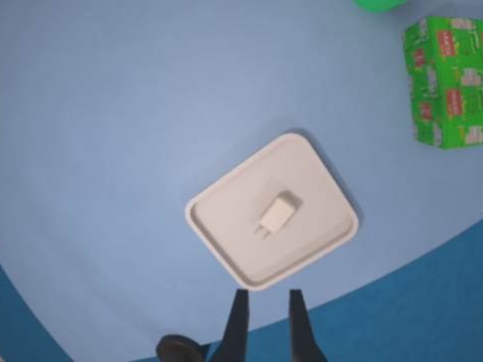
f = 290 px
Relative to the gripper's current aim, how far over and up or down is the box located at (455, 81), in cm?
right 18.2 and up 10.5
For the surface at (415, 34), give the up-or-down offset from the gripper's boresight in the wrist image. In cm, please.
up 15.6
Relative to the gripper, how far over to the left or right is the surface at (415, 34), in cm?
right 15.6
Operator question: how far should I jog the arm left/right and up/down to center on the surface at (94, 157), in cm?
left 24.6 and up 0.8
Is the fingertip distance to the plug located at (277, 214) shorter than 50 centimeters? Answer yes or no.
Yes.
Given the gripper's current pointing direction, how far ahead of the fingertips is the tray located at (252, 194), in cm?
24.7
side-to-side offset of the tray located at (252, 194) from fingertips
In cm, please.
left 2.1
